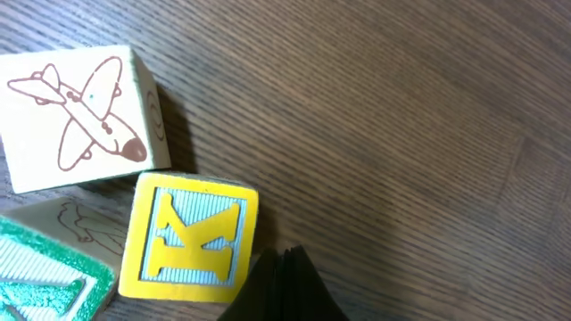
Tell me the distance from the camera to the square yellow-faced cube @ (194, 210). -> roughly 7.1 cm
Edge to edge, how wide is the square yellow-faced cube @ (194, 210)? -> roughly 2.9 cm
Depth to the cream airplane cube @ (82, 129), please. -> roughly 6.5 cm
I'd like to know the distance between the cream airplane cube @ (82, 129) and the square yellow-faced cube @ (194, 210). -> roughly 3.1 cm
